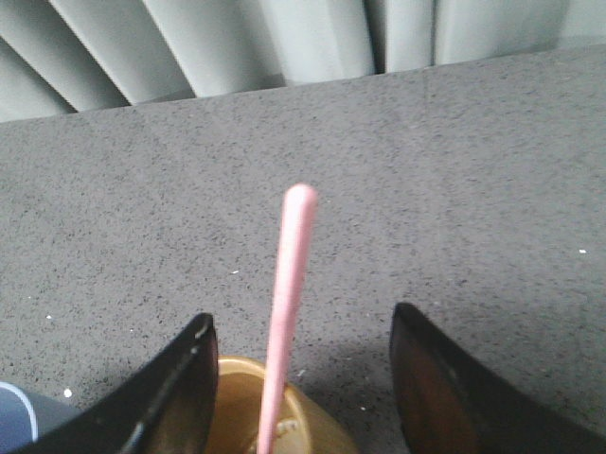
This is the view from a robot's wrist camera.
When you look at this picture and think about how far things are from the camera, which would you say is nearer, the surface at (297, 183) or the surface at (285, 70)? the surface at (297, 183)
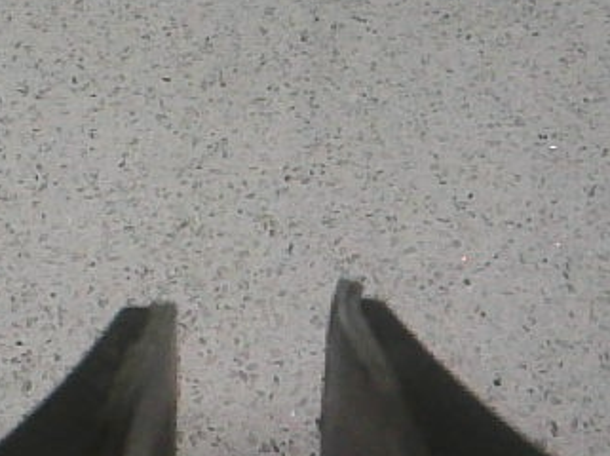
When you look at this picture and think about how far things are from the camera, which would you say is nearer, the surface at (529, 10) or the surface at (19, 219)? the surface at (19, 219)
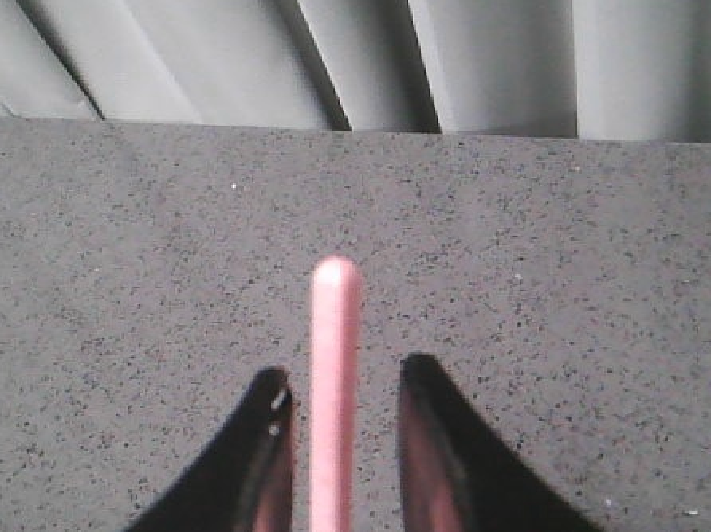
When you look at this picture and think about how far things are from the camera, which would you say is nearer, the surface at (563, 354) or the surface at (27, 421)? the surface at (563, 354)
